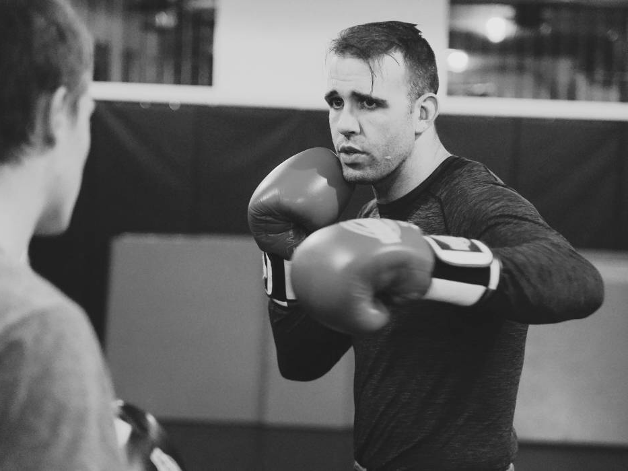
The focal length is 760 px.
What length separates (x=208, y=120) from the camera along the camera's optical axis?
14.3ft

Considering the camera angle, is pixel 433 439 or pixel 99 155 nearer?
pixel 433 439

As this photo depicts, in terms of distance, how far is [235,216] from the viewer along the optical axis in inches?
172

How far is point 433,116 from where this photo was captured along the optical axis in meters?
1.53

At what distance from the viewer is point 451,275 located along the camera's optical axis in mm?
1036

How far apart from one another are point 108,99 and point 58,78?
3.99 metres

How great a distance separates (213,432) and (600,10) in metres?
3.51

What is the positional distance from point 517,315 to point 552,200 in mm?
3315

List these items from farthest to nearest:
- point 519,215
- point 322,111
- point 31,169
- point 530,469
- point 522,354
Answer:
1. point 322,111
2. point 530,469
3. point 522,354
4. point 519,215
5. point 31,169

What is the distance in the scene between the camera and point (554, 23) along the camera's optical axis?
15.5 ft

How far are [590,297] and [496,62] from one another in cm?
392

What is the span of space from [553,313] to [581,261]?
122mm

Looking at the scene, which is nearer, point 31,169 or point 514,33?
point 31,169

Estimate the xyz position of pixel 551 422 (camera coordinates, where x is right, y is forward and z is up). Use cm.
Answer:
(124, 391, -98)

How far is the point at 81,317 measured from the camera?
62 centimetres

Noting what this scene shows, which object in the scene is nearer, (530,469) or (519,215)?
(519,215)

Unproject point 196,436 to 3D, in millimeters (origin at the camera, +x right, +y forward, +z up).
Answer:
(-612, 4004, -1052)

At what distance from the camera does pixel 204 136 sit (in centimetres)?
435

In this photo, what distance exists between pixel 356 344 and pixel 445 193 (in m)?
0.35

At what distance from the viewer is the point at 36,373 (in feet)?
1.92

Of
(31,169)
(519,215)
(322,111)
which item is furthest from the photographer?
(322,111)

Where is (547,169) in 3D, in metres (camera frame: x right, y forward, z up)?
(1.30, 4.18, 0.37)

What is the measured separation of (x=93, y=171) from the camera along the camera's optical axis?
439 centimetres
